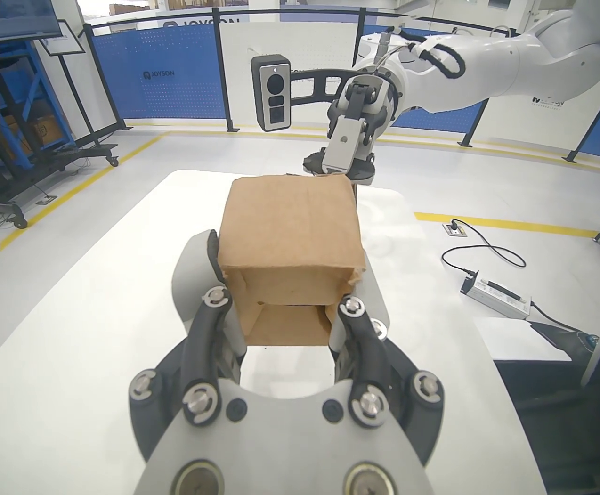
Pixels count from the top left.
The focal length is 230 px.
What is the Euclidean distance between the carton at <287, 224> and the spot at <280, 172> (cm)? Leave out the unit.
201.0
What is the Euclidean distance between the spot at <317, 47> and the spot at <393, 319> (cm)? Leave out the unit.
284.3
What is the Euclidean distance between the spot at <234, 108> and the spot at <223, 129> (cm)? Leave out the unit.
30.7
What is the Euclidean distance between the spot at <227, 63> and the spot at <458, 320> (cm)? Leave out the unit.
308.0
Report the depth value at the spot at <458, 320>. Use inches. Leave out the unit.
12.3
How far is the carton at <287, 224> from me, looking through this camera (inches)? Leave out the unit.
4.6
